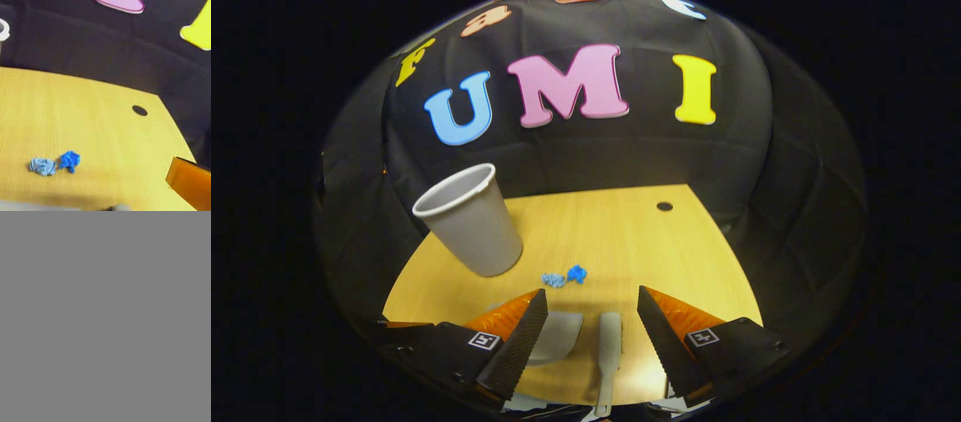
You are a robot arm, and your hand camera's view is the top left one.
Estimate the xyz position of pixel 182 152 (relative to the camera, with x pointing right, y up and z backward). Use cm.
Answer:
(16.5, -9.8, -44.3)

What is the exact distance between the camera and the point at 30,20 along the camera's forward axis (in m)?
0.391

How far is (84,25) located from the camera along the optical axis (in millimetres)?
426

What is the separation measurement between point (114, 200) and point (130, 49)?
0.350 m

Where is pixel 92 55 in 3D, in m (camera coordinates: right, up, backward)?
(-0.023, 0.125, -0.482)

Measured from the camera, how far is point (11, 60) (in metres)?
0.445

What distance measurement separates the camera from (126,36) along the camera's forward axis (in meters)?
0.451

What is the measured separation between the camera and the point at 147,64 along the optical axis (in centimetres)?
51.9

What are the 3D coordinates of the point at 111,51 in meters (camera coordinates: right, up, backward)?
(0.020, 0.135, -0.480)

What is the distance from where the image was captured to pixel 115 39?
456 mm

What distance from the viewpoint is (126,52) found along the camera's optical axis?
484 millimetres

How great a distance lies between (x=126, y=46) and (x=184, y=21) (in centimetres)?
15.8

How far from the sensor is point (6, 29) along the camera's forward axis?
0.644 ft

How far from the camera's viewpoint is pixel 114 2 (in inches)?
15.58
